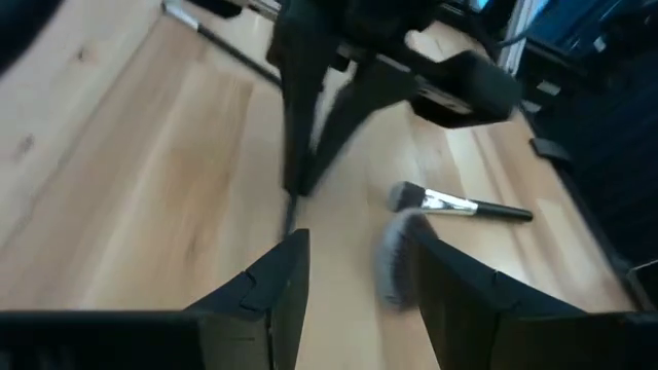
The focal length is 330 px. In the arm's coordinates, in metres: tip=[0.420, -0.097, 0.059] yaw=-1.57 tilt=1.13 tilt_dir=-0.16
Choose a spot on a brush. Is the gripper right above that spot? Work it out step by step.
Brush: at (396, 260)
Spot straight below the gripper: (304, 324)
Error right in the image ≈ 0.052 m
Error up in the image ≈ 0.042 m
Image right, in the arm's axes = (cos(yaw), sin(yaw)) = (cos(-1.57), sin(-1.57)) = (0.001, -1.000)
Image up, in the arm's axes = (-sin(yaw), cos(yaw)) = (1.000, 0.001)
Move = error right × image right + error up × image up = 0.052 × (0.001, -1.000) + 0.042 × (1.000, 0.001) = (0.042, -0.052) m
Target = tip + move = (0.420, -0.097) + (0.042, -0.052) = (0.462, -0.149) m
Length of the move = √(0.042² + (-0.052)²) = 0.067 m
Lined up (within 0.02 m)? 0.067 ≥ 0.02, so no
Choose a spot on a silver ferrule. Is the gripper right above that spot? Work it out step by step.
Silver ferrule: at (439, 204)
Spot straight below the gripper: (304, 324)
Error right in the image ≈ 0.092 m
Error up in the image ≈ 0.094 m
Image right, in the arm's axes = (cos(yaw), sin(yaw)) = (cos(-1.57), sin(-1.57)) = (0.001, -1.000)
Image up, in the arm's axes = (-sin(yaw), cos(yaw)) = (1.000, 0.001)
Move = error right × image right + error up × image up = 0.092 × (0.001, -1.000) + 0.094 × (1.000, 0.001) = (0.094, -0.092) m
Target = tip + move = (0.420, -0.097) + (0.094, -0.092) = (0.514, -0.189) m
Length of the move = √(0.094² + (-0.092)²) = 0.132 m
Lined up (within 0.02 m)? 0.132 ≥ 0.02, so no
